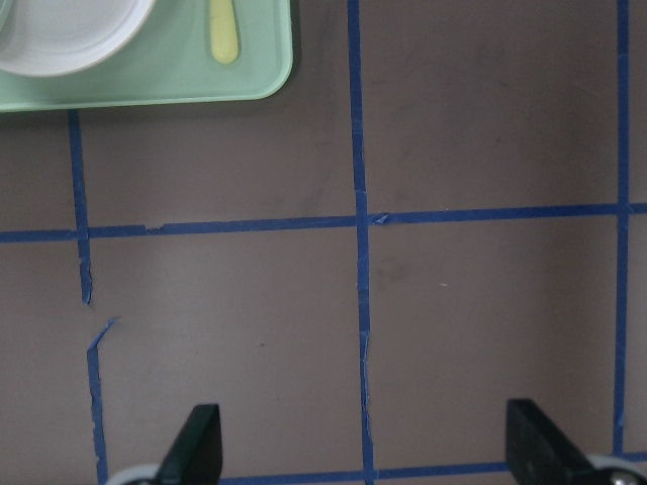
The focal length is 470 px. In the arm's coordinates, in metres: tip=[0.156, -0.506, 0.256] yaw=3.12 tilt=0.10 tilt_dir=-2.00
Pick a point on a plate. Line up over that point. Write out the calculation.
Plate: pixel (51, 37)
Spot straight below the gripper: (330, 303)
Gap right in the image ≈ -0.229 m
Gap up in the image ≈ 0.234 m
Image right, in the arm's axes = (cos(yaw), sin(yaw)) = (cos(3.12), sin(3.12)) = (-1.000, 0.022)
Image up, in the arm's axes = (-sin(yaw), cos(yaw)) = (-0.022, -1.000)
Move = gap right × image right + gap up × image up = -0.229 × (-1.000, 0.022) + 0.234 × (-0.022, -1.000) = (0.224, -0.239) m
New position = tip + move = (0.156, -0.506) + (0.224, -0.239) = (0.380, -0.745) m
Length of the move = √(0.224² + (-0.239)²) = 0.328 m
Lined up already (within 0.02 m)? 0.328 ≥ 0.02, so no
